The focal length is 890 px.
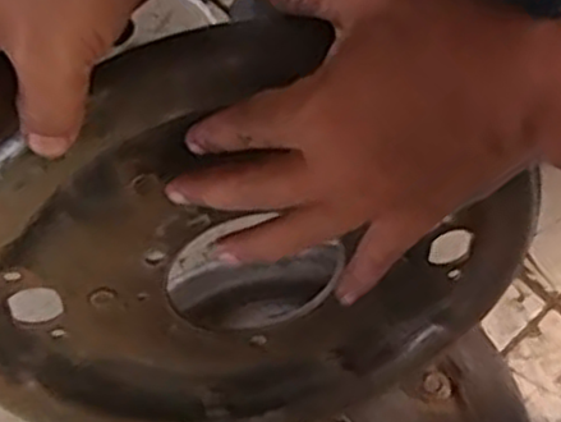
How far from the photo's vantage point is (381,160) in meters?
0.32

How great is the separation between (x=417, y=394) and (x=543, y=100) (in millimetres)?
315

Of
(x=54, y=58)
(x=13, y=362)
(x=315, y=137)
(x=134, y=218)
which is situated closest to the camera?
(x=54, y=58)

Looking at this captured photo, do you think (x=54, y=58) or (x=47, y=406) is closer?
(x=54, y=58)

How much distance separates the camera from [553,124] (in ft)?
0.97

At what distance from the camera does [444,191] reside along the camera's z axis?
1.085 ft

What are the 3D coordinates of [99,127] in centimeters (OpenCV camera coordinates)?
(-7.1, -3.3, 35.4)

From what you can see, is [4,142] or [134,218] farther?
[134,218]

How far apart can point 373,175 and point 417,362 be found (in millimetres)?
248

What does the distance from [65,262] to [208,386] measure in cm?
14.6

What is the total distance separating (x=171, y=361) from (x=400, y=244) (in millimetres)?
189

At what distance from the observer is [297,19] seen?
34.6 centimetres

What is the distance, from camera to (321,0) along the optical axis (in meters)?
0.34

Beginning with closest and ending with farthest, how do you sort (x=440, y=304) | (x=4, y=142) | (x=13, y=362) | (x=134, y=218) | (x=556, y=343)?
(x=4, y=142) < (x=134, y=218) < (x=13, y=362) < (x=440, y=304) < (x=556, y=343)

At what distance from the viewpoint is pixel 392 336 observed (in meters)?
0.54

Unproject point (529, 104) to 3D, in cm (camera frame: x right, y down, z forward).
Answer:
(8.4, -3.6, 29.5)

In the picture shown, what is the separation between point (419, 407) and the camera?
1.881 feet

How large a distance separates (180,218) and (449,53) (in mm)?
170

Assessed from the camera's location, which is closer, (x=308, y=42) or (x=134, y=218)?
(x=308, y=42)

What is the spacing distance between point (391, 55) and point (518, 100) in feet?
0.15

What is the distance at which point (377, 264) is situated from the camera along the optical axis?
0.38 meters

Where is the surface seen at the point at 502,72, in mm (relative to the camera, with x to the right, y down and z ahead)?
(74, -46, 291)

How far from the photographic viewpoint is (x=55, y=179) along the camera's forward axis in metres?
0.37
